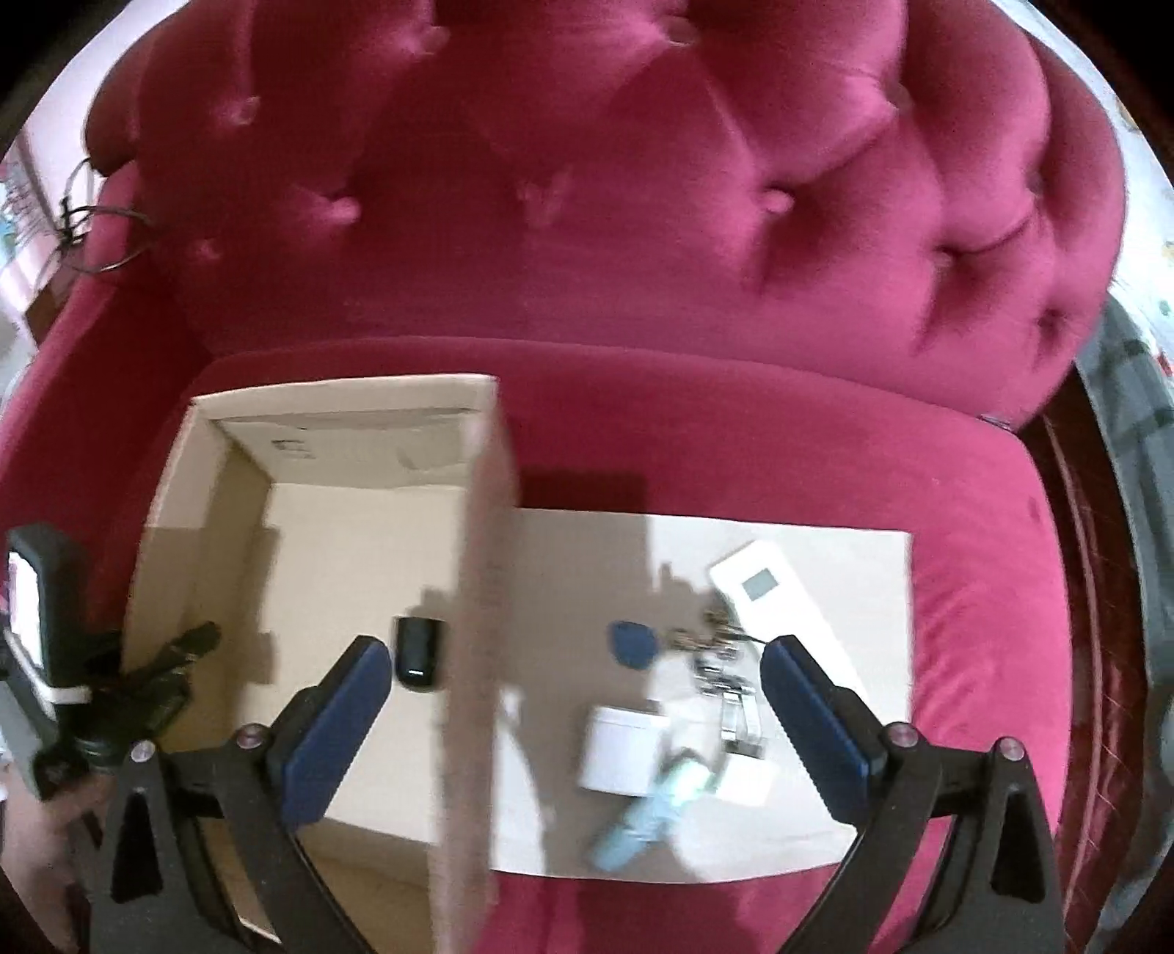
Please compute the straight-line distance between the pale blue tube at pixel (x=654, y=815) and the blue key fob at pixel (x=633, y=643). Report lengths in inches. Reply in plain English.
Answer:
I get 4.3 inches.
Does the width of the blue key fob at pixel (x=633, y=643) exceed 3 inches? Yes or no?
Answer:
no
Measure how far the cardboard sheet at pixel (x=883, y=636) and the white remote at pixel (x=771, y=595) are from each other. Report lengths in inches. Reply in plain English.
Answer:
It's about 4.2 inches.
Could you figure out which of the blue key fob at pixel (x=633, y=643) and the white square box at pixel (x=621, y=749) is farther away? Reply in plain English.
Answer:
The more distant is the blue key fob.
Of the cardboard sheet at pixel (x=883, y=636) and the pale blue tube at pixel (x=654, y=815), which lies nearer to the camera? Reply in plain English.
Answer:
It looks like the pale blue tube is nearer.
